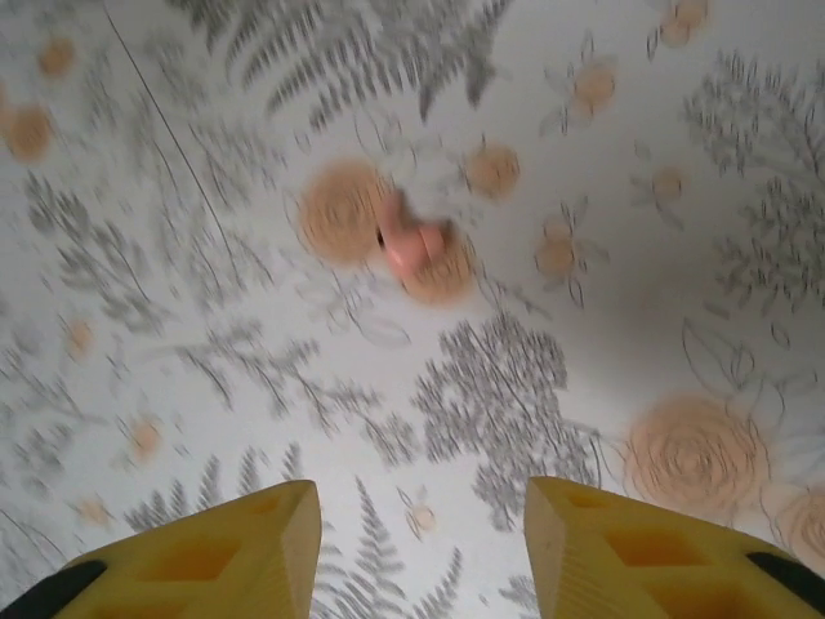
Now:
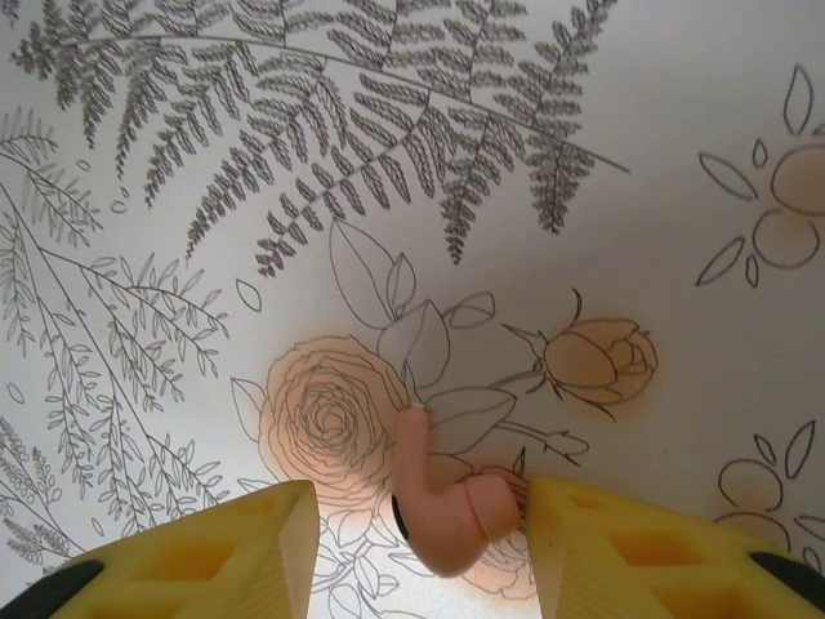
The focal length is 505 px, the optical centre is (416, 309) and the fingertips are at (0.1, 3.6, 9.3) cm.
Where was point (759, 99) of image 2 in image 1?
[571, 43]
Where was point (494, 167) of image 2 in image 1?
[448, 74]
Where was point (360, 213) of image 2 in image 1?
[374, 97]
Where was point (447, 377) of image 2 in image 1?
[413, 180]
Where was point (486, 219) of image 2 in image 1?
[442, 103]
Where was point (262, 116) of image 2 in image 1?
[323, 40]
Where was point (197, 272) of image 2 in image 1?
[271, 128]
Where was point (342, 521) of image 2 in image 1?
[342, 269]
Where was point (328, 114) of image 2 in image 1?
[361, 41]
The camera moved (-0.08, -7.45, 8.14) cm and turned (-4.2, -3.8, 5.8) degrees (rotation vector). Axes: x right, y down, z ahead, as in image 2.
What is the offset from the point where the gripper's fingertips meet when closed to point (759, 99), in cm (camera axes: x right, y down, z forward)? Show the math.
Same point in image 1: (571, 43)
Lens distortion: small
With the camera's turn undone = (571, 43) rotated by (4.2, 3.8, -5.8) degrees = (585, -30)
Disparity in x = 585 - 759 = -174 px
Pixels from centre = 585 - 416 = 169 px
Depth = (focal length * move right - pixels from centre * move ahead) / disparity = (505 * (-0.08) - 169 * 8.14) / (-174) = (-40.4 - 1375.66) / (-174) = -1416.06 / (-174) = 8.1 cm
Right of the camera = (x - centre x) * depth / focal length = (759 - 416) * 8.1 / 505 = 5.5 cm
Down from the camera = (y - centre y) * depth / focal length = (99 - 309) * 8.1 / 505 = -3.4 cm
Offset = (right, down, depth) - fingertips = (5.5, -3.4, 8.1) - (0.1, 3.6, 9.3) = (5.4, -7.0, -1.2) cm
Between the fingers? no
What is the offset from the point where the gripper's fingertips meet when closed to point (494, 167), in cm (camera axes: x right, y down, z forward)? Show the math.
Same point in image 1: (448, 74)
Lens distortion: small
With the camera's turn undone = (448, 74) rotated by (4.2, 3.8, -5.8) degrees = (457, 22)
Disparity in y = 22 - 167 = -145 px
Pixels from centre = 22 - 309 = -287 px
Depth = (focal length * move down - pixels from centre * move ahead) / disparity = (505 * (-7.45) - (-287) * 8.14) / (-145) = (-3762.25 - (-2336.18)) / (-145) = -1426.07 / (-145) = 9.8 cm
Right of the camera = (x - centre x) * depth / focal length = (494 - 416) * 9.8 / 505 = 1.5 cm
Down from the camera = (y - centre y) * depth / focal length = (167 - 309) * 9.8 / 505 = -2.8 cm
Offset = (right, down, depth) - fingertips = (1.5, -2.8, 9.8) - (0.1, 3.6, 9.3) = (1.4, -6.4, 0.5) cm
Between the fingers? no
